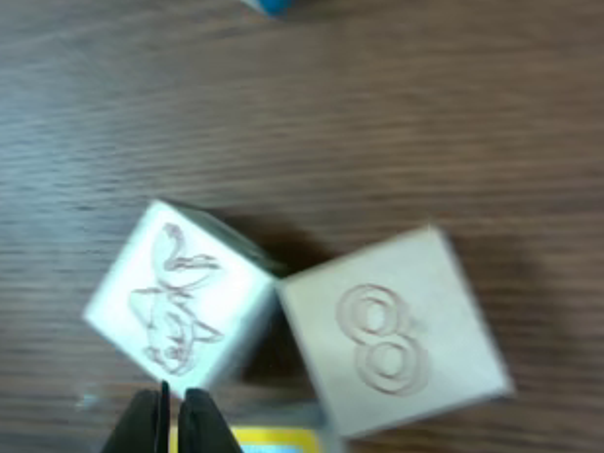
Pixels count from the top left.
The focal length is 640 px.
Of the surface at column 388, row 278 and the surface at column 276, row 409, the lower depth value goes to the surface at column 388, row 278.
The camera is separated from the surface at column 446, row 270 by 0.12 metres.
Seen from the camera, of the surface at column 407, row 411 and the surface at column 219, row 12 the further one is the surface at column 219, row 12.
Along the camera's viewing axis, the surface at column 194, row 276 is 0.12 metres out.
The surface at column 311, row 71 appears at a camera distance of 0.15 metres.
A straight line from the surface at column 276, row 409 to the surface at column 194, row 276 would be 0.04 metres long.
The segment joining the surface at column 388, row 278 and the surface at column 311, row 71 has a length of 0.06 metres.
